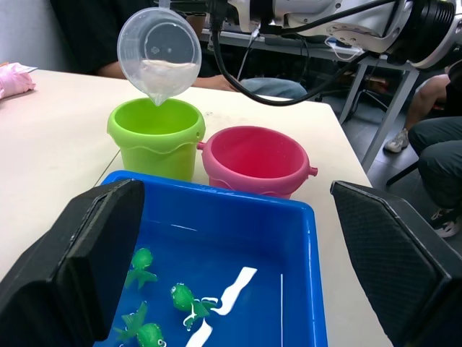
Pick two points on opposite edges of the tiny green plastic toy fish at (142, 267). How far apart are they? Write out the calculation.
True size ≈ 3.3 cm
Endpoints: (140, 288), (144, 247)
Size in the image = √((144 - 140)² + (288 - 247)²) = 41 px
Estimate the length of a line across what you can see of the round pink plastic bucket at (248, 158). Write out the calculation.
True size ≈ 11.6 cm
Endpoints: (202, 151), (316, 170)
Size in the image = √((316 - 202)² + (170 - 151)²) = 116 px
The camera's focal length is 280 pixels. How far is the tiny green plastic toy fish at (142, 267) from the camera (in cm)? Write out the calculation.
Distance = focal length · true size / size in the image = 280 · 3.3 / 41 = 22.5 cm
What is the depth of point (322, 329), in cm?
16.1
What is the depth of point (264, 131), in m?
0.32
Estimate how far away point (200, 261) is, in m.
0.26
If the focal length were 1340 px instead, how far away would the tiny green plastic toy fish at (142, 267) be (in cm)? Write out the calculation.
Distance = focal length · true size / size in the image = 1340 · 3.3 / 41 = 107.9 cm
